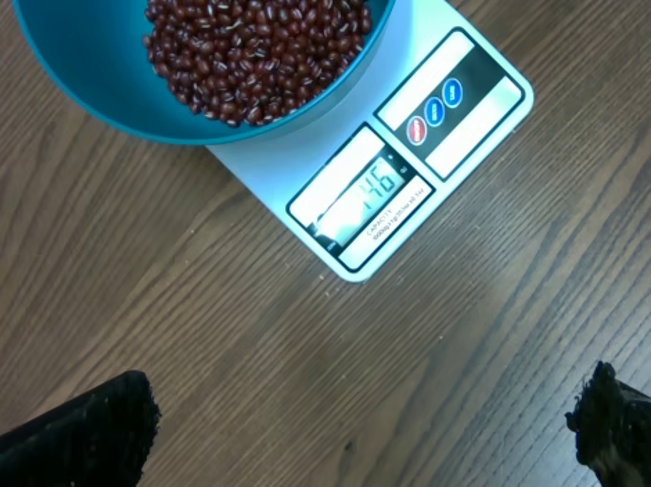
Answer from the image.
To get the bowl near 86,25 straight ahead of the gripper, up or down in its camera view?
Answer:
Up
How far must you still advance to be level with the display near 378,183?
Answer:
17.2 cm
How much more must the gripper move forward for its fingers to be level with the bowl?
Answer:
16.8 cm
